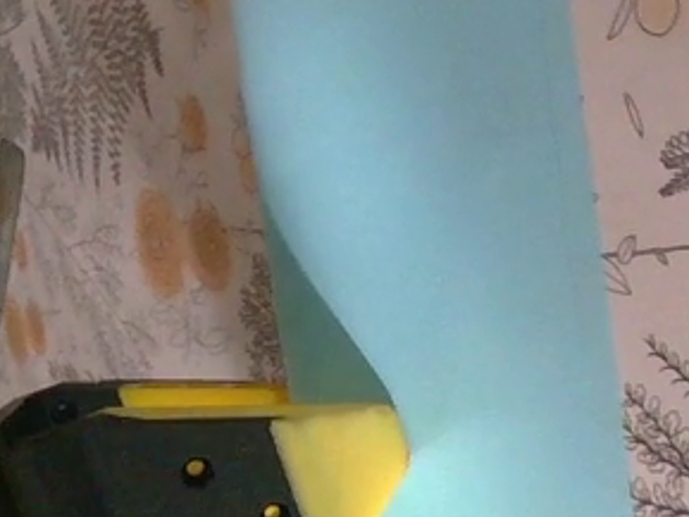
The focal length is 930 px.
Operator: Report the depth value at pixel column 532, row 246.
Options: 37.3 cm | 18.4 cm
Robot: 18.4 cm
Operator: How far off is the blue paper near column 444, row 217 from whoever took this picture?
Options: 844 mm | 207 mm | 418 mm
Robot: 207 mm
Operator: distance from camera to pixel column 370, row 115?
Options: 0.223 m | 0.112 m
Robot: 0.223 m
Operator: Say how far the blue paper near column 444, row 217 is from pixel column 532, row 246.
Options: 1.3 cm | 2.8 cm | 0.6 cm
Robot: 2.8 cm
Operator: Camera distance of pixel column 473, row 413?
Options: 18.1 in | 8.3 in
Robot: 8.3 in
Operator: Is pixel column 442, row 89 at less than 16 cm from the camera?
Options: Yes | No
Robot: No
